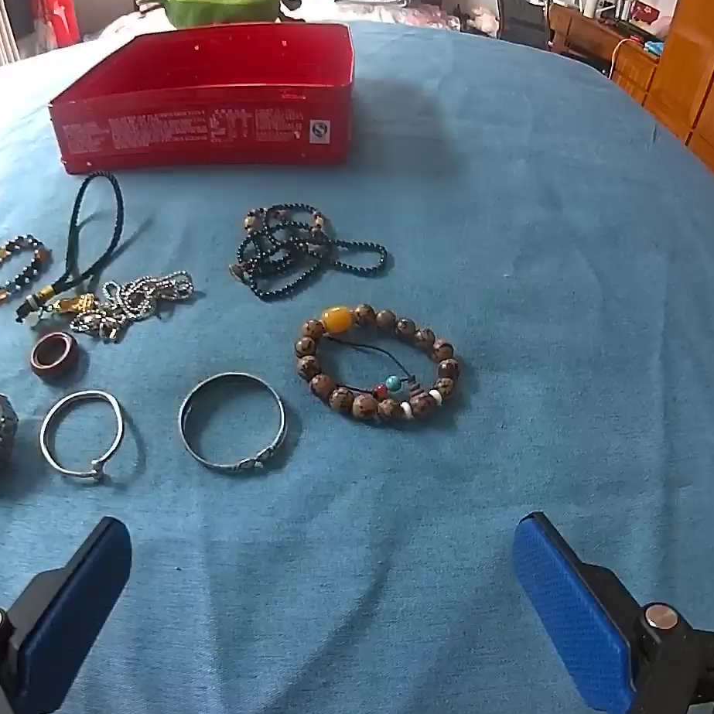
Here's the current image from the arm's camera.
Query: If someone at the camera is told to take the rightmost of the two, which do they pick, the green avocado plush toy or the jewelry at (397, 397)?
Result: the jewelry
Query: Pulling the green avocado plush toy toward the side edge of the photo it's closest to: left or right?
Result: left
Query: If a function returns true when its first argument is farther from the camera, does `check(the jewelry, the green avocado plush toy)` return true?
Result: no
